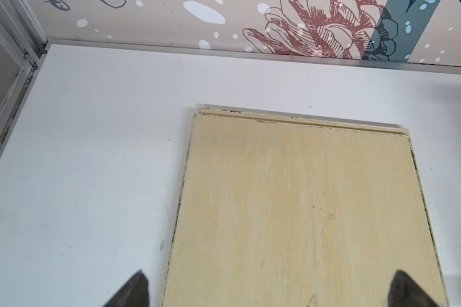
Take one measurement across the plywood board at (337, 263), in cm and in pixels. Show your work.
Physical size ≈ 29.7 cm
Opposite edges: (171, 246), (441, 275)
Apparent size = √((441 - 171)² + (275 - 246)²) = 272 px
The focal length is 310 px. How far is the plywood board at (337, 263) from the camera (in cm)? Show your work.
Depth = focal length · physical size / apparent size = 310 · 29.7 / 272 = 33.8 cm
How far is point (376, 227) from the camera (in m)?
0.356
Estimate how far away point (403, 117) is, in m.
0.475
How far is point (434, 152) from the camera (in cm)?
45.0
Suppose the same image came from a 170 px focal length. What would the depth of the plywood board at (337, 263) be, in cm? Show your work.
Depth = focal length · physical size / apparent size = 170 · 29.7 / 272 = 18.6 cm
